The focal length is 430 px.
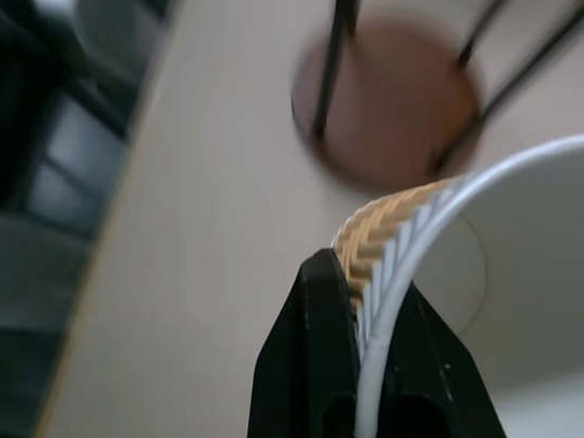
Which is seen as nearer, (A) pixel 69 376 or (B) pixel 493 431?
(B) pixel 493 431

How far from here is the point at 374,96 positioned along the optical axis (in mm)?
233

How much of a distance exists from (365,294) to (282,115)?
0.185m

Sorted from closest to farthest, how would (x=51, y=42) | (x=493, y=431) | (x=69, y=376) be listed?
1. (x=493, y=431)
2. (x=69, y=376)
3. (x=51, y=42)

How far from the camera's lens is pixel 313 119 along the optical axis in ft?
0.751

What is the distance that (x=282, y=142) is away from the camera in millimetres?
233

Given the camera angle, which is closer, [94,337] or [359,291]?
[359,291]

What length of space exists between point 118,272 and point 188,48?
0.131m

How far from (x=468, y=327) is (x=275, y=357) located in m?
0.086

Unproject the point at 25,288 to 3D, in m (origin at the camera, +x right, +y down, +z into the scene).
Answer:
(-0.213, 0.056, 0.341)

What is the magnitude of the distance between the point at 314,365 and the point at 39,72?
407mm

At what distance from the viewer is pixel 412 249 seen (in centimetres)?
6.1

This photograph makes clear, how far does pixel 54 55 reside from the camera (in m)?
0.382

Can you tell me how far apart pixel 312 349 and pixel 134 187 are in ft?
0.621

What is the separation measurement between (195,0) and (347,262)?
23.0 cm

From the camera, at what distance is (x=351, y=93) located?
0.232 m

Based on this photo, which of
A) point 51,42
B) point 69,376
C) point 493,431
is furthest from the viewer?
point 51,42

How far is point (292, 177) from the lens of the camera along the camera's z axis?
0.229 metres

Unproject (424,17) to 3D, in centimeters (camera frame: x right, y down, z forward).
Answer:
(7.9, -12.0, 25.2)

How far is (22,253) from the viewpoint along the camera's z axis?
1.087ft

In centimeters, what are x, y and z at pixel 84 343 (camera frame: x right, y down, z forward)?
(-10.1, 6.1, 20.7)

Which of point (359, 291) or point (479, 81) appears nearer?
point (359, 291)

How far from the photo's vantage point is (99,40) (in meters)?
0.394
